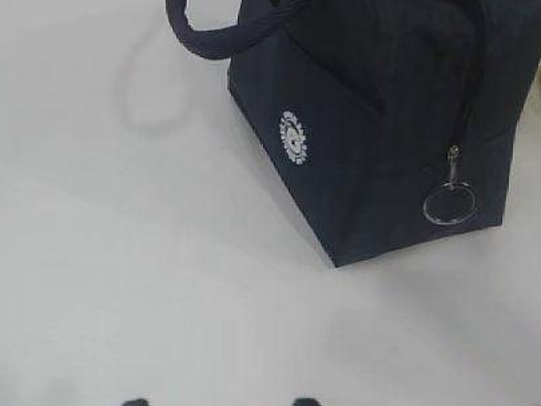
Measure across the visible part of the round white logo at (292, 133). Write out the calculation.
True size ≈ 3.5 cm
Opposite edges: (288, 110), (298, 164)
Size in the image = sqrt((298 - 288)^2 + (164 - 110)^2) = 55 px
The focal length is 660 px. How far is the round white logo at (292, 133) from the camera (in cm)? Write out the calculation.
Depth = focal length * true size / size in the image = 660 * 3.5 / 55 = 42.0 cm
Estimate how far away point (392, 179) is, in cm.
37.5
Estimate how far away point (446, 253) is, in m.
0.441
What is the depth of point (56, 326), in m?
0.419
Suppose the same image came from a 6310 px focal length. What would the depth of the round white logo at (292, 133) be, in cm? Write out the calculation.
Depth = focal length * true size / size in the image = 6310 * 3.5 / 55 = 401.5 cm
